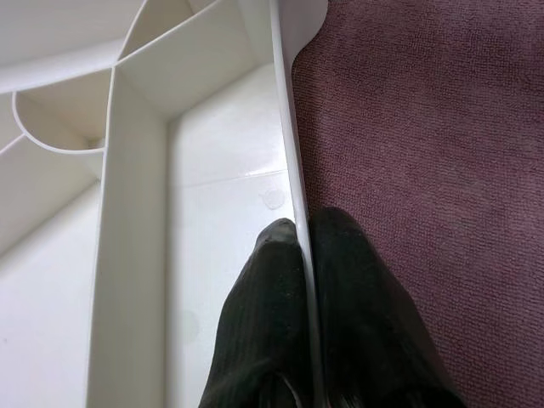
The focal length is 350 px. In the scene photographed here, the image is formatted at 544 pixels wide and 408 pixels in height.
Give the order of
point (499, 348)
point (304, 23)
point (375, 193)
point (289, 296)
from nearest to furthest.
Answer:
point (289, 296), point (499, 348), point (375, 193), point (304, 23)

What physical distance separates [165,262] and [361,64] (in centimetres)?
11.2

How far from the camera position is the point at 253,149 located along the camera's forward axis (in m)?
0.146

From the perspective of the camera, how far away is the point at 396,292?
0.062 m

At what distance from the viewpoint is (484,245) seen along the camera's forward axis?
105 millimetres

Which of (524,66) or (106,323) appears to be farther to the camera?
(524,66)

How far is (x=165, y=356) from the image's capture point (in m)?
0.120

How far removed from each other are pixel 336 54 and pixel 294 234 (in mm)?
93

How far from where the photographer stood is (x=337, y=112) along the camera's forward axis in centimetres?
13.2

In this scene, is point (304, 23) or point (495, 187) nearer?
point (495, 187)

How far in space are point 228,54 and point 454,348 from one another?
0.464ft

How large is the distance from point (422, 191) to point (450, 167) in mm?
13

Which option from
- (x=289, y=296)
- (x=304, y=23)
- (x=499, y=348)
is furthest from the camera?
(x=304, y=23)

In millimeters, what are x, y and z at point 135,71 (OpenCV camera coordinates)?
(-59, -55, 141)

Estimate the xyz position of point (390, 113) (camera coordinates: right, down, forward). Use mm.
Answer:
(43, -33, 127)

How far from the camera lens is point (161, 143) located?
158mm

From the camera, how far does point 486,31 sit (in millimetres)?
128

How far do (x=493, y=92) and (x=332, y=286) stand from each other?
102mm

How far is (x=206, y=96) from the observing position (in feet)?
0.534

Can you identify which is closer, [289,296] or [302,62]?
[289,296]

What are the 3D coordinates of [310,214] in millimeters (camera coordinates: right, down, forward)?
(12, 4, 121)

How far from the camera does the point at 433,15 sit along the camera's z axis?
0.447 feet
